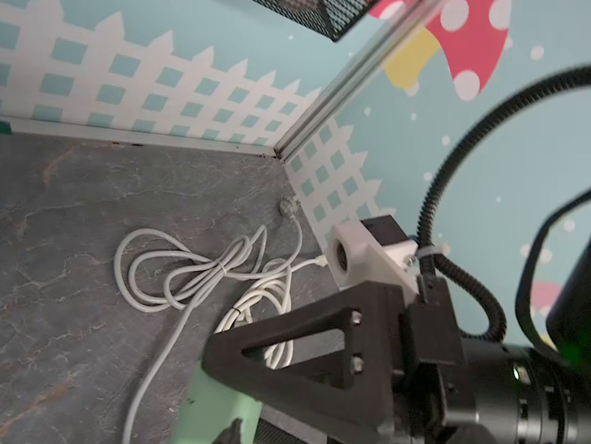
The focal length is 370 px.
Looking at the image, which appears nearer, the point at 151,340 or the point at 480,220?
the point at 151,340

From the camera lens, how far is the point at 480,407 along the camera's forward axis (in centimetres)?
13.7

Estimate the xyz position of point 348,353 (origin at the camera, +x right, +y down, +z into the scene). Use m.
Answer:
(0.023, 0.051, 0.148)

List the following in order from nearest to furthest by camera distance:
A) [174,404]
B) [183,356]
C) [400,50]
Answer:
[174,404], [183,356], [400,50]

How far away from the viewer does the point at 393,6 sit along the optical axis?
2.045 feet

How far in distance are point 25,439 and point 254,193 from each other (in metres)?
0.449

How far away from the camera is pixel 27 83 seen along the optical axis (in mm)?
492

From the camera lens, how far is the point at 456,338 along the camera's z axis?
14.1 cm

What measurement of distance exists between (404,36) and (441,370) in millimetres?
646

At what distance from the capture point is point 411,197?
0.667 m

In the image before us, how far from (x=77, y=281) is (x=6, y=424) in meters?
0.138

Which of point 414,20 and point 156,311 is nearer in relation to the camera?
point 156,311

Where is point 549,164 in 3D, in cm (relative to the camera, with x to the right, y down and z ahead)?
(38.1, -8.1, 50.7)

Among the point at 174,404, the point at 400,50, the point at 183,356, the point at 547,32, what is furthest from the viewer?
the point at 400,50

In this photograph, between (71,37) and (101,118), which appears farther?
(101,118)

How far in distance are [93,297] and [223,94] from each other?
35.8 cm

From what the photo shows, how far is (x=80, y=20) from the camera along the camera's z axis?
455 mm

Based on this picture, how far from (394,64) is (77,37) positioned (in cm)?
48.0

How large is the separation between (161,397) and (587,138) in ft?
2.072

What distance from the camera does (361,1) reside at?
0.329 m

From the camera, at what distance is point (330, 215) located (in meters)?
0.798

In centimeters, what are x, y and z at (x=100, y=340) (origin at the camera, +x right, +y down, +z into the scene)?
(-20.2, 11.8, 41.9)

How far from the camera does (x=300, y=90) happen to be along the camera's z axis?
721 mm
